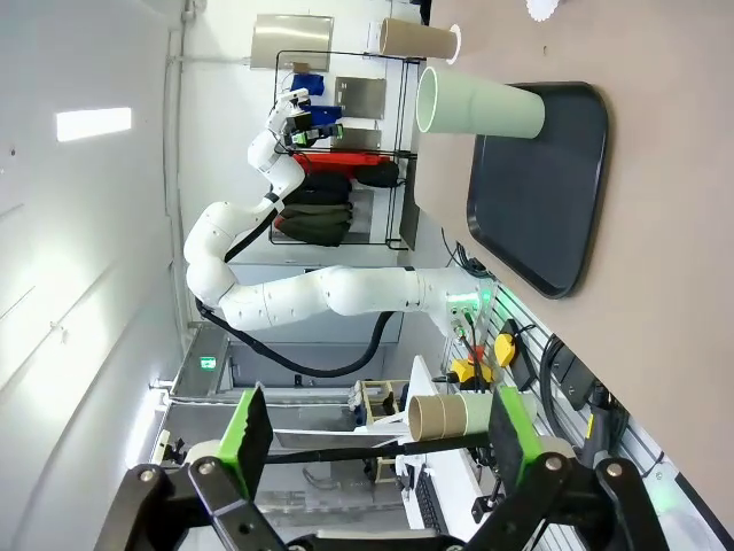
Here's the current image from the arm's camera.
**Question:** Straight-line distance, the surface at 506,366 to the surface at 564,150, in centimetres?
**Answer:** About 54.0 centimetres apart.

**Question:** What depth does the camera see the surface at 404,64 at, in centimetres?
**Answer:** About 390.3 centimetres.

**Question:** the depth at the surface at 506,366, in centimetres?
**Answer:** It's about 86.4 centimetres away.

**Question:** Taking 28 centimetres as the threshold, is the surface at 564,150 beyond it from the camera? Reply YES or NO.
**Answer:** YES

